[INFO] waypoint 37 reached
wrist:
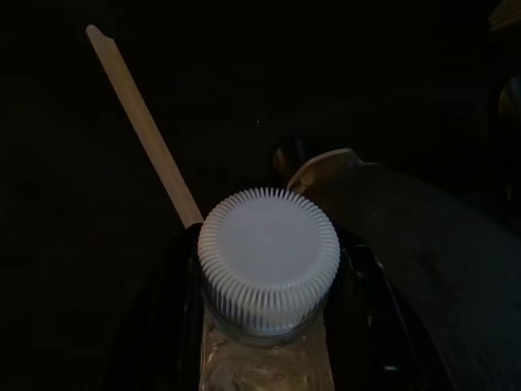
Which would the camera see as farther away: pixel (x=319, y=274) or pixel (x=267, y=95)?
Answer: Pixel (x=267, y=95) is the more distant one.
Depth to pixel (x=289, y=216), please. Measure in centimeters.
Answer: The camera is 9.1 cm from pixel (x=289, y=216).
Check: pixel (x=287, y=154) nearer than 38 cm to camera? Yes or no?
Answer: No.
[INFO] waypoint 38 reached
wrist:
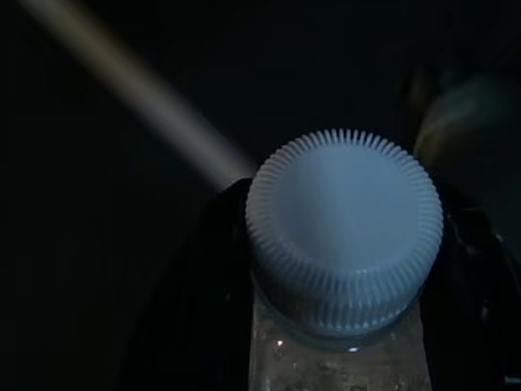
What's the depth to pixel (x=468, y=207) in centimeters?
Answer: About 8.5 cm from the camera.
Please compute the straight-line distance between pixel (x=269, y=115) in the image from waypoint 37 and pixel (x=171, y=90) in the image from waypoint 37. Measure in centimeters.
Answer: Roughly 13.7 cm.
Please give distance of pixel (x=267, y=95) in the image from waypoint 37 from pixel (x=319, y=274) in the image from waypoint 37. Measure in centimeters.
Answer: 52.2 cm or so.
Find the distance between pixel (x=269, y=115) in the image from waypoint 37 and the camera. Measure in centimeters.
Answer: Approximately 58.6 cm.
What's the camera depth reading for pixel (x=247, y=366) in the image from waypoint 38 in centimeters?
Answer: Its depth is about 7.6 cm.
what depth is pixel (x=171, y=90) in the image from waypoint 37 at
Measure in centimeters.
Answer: Close to 58.0 cm.
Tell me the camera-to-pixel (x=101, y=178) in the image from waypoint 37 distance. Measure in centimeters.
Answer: Looks like 60.9 cm.
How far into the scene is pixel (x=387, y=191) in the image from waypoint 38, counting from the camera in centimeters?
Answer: Roughly 8.1 cm from the viewpoint.
